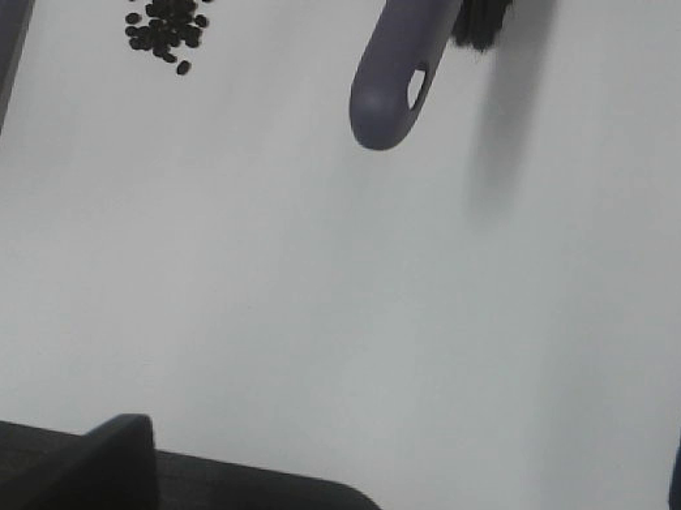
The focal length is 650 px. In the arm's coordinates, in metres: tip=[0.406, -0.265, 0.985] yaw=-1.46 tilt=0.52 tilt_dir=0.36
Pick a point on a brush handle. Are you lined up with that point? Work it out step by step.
Brush handle: pixel (395, 80)
Going straight down, the gripper lands at: (466, 404)
Error right in the picture ~ -0.023 m
Error up in the picture ~ 0.134 m
Picture right, in the arm's axes = (cos(yaw), sin(yaw)) = (cos(-1.46), sin(-1.46)) = (0.111, -0.994)
Picture up, in the arm's axes = (-sin(yaw), cos(yaw)) = (0.994, 0.111)
Move = error right * picture right + error up * picture up = -0.023 * (0.111, -0.994) + 0.134 * (0.994, 0.111) = (0.131, 0.038) m
Goal = tip + move = (0.406, -0.265) + (0.131, 0.038) = (0.537, -0.227) m
Distance to move = sqrt(0.131**2 + 0.038**2) = 0.136 m
Lined up (within 0.02 m)? 0.136 >= 0.02, so no
